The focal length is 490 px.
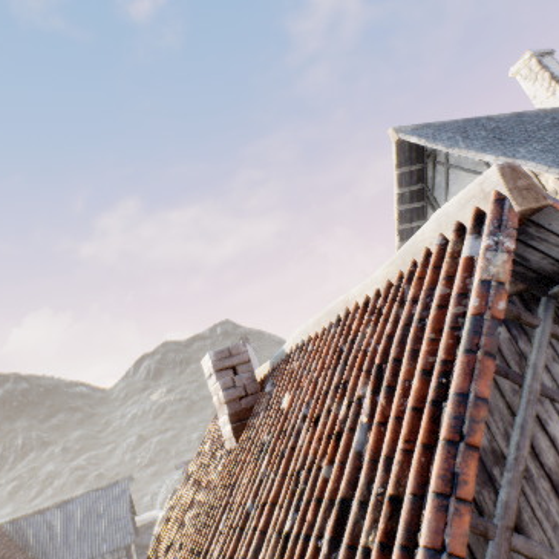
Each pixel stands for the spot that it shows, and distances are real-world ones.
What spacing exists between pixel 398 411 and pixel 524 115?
11754mm

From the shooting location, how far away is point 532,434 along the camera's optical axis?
323 centimetres

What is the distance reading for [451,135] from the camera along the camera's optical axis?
34.0 ft

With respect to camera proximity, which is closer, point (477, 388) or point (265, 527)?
point (477, 388)

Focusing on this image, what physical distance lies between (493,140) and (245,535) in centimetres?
872

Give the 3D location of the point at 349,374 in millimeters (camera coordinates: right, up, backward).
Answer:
(498, -677, -3923)

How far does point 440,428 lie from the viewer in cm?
251

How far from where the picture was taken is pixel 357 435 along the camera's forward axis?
3193 mm

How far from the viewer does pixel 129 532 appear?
27.7 meters

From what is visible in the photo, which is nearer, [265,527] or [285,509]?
[285,509]

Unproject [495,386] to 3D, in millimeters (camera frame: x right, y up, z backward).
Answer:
(1279, -612, -3279)

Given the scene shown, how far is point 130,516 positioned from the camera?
28478 mm

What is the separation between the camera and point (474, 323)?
102 inches

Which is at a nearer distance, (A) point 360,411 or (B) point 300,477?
(A) point 360,411

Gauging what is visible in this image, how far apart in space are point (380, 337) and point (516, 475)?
1.11 metres

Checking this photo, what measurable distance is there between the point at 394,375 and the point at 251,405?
3.68 meters

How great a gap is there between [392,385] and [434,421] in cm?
66

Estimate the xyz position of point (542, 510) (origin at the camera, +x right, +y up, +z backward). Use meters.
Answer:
(1.39, -1.21, -3.05)

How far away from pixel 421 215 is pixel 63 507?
27.7 meters

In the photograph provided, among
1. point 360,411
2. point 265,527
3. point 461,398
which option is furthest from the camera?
point 265,527

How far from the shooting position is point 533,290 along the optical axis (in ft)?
12.0

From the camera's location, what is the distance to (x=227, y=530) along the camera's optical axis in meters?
4.81

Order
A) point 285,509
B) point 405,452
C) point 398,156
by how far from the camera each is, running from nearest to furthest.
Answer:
point 405,452, point 285,509, point 398,156
